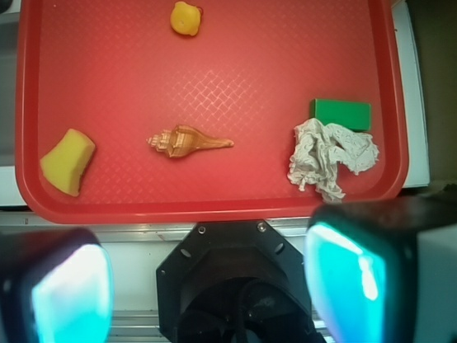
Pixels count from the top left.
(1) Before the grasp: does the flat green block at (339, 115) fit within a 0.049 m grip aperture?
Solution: yes
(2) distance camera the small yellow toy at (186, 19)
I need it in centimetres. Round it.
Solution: 28 cm
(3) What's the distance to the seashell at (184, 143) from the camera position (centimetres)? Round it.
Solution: 27 cm
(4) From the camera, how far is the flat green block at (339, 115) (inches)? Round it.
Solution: 11 in
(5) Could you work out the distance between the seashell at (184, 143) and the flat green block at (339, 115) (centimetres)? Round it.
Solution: 16 cm
